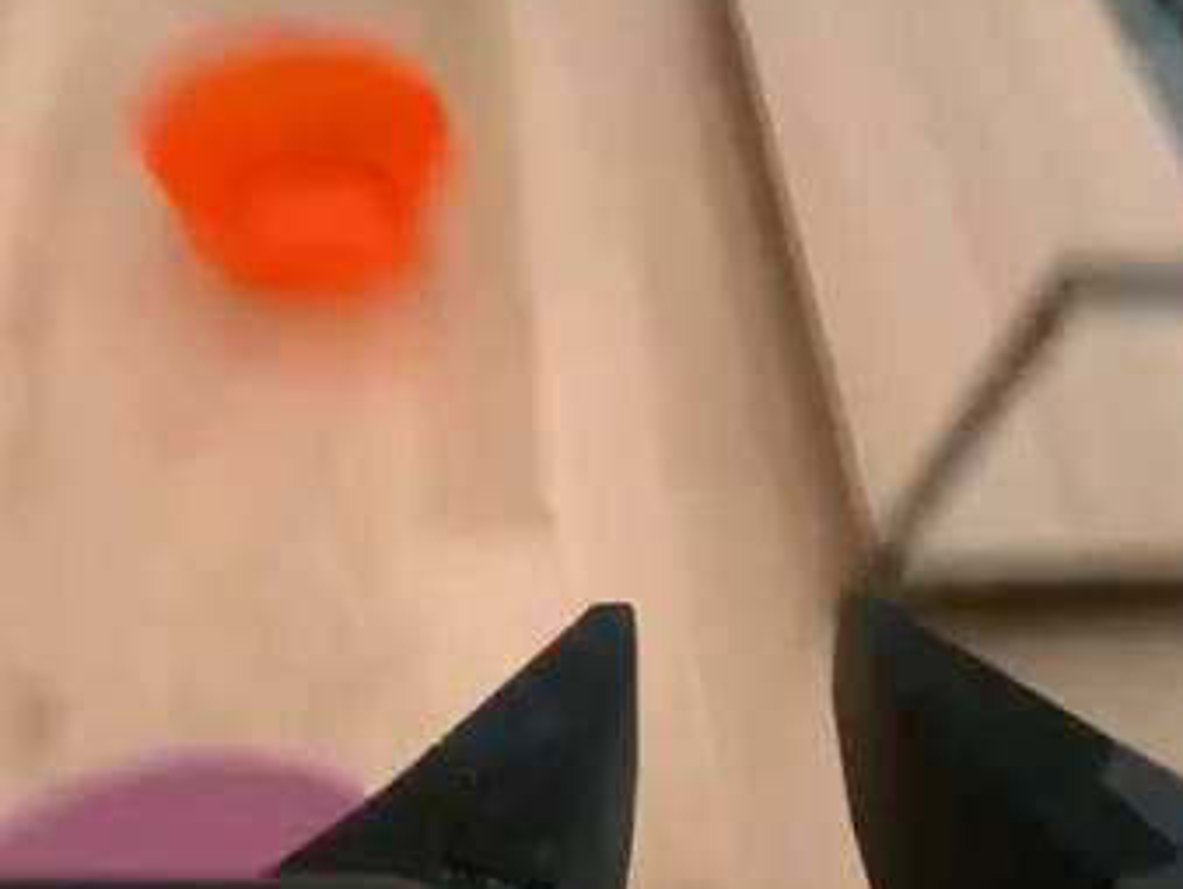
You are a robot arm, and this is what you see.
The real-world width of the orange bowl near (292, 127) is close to 10.9 cm.
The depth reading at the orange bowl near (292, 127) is 45.2 cm.
